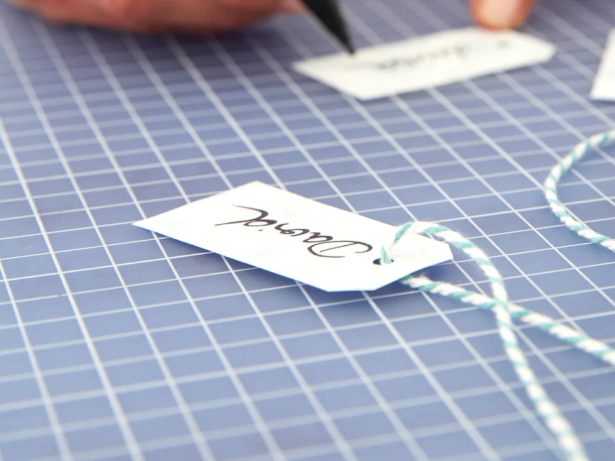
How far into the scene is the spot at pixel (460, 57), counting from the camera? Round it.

37cm

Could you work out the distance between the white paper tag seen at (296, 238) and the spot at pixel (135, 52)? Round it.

9cm

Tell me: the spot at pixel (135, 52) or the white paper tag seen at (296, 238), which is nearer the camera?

the white paper tag seen at (296, 238)

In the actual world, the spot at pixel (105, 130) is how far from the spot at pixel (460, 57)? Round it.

8cm

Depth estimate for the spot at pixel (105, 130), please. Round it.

34cm

